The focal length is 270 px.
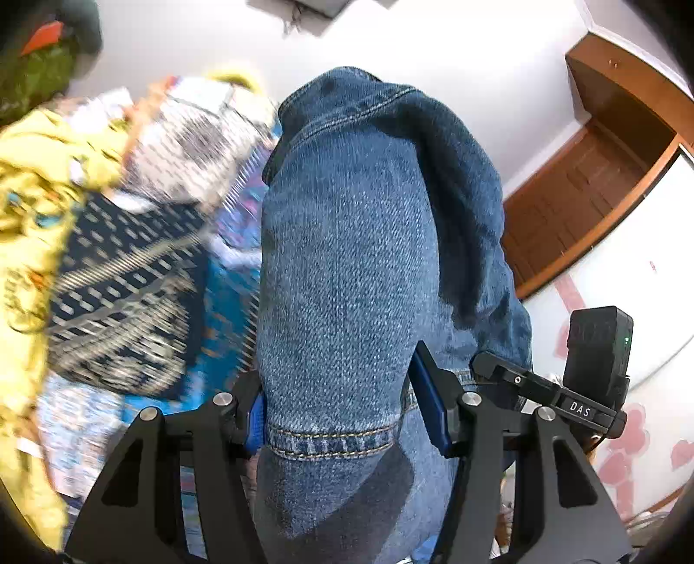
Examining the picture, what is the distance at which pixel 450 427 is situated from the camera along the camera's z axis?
68 mm

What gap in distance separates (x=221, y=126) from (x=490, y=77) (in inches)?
61.22

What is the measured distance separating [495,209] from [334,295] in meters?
0.10

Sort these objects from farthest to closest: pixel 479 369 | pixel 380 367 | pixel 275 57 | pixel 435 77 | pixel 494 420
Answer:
pixel 435 77 → pixel 275 57 → pixel 479 369 → pixel 380 367 → pixel 494 420

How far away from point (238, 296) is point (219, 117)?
0.37 m

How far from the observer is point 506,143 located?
1511 mm

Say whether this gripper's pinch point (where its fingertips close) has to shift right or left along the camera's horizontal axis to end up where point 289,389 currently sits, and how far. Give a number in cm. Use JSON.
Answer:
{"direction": "left", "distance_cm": 2.0}

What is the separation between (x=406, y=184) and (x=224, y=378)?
0.26 metres

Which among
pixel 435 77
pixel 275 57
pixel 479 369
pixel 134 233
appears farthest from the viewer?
pixel 435 77

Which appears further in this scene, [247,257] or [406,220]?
[247,257]

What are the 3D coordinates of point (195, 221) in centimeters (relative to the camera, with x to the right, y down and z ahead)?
(-24.5, -9.5, 36.9)

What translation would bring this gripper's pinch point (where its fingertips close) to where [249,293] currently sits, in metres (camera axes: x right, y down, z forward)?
(-0.127, -0.019, 0.194)

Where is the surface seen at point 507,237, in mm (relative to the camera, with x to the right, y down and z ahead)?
(1266, -346, 1846)

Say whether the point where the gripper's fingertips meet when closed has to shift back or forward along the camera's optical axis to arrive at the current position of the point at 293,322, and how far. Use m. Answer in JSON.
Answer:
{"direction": "back", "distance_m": 0.038}

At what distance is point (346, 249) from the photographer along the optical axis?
98mm

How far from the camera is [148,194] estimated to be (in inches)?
13.16

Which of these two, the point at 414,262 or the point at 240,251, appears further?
the point at 240,251

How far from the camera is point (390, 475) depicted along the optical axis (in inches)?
3.57

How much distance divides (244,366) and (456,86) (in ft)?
5.40

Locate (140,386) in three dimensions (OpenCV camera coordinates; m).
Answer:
(-0.223, 0.113, 0.203)

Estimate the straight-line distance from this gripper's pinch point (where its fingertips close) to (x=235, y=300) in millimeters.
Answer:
229

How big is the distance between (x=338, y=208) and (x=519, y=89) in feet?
6.35

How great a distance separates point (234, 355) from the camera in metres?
0.27

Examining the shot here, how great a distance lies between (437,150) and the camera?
0.12 m

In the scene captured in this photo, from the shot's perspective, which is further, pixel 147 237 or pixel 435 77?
pixel 435 77

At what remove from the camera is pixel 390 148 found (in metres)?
0.12

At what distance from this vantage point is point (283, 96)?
42.38 inches
